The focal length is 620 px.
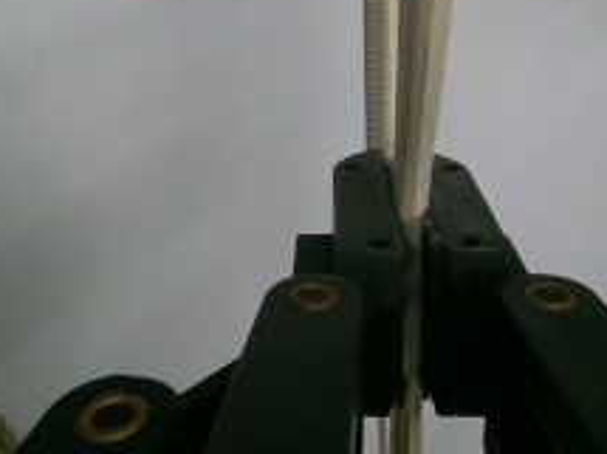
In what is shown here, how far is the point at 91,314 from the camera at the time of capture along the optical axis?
0.22 metres

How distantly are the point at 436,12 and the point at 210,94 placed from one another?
177mm

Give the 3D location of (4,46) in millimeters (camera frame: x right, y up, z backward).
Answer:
(-107, 65, -227)

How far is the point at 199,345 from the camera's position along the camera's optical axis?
0.22 metres

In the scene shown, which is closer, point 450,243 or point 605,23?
point 450,243

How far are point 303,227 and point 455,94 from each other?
9.3cm

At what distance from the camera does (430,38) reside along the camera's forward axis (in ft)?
0.24

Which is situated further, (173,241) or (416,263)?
(173,241)

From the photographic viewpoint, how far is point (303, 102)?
0.25 meters

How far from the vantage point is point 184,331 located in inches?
8.76

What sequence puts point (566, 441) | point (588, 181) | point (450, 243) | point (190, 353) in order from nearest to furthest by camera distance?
point (566, 441)
point (450, 243)
point (190, 353)
point (588, 181)

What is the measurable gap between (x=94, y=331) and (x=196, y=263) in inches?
1.60

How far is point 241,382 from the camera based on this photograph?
0.209ft

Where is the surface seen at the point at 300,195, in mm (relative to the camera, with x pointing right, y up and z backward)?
(-1, 12, -241)

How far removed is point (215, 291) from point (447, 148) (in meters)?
0.11

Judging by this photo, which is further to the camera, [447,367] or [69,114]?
[69,114]

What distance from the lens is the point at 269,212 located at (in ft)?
0.78

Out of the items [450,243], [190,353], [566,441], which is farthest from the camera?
[190,353]

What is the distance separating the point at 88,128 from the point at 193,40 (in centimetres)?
5.3

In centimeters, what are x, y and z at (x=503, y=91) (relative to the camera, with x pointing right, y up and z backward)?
(9.2, 6.2, -27.2)

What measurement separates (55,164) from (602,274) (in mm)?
232

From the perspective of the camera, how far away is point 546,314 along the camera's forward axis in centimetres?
7.1

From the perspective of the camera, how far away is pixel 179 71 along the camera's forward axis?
9.41 inches
